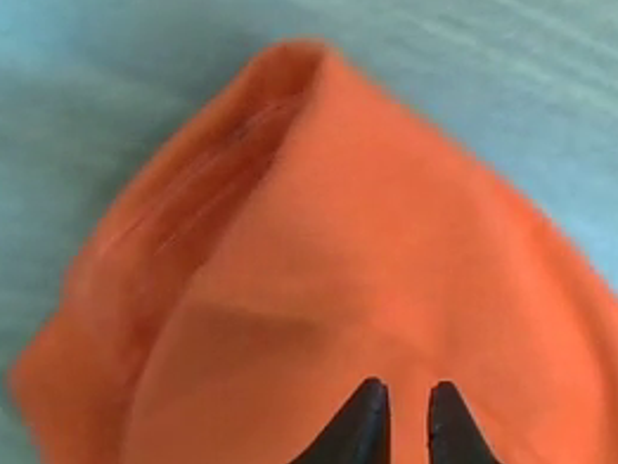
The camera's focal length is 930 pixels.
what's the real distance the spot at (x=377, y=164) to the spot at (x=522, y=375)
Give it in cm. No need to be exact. 5
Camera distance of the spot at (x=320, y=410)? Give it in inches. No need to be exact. 7
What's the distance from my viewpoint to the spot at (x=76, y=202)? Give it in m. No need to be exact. 0.18
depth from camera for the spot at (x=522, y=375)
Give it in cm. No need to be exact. 18
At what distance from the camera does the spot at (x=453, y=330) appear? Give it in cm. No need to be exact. 18
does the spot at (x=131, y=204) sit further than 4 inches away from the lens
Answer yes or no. yes
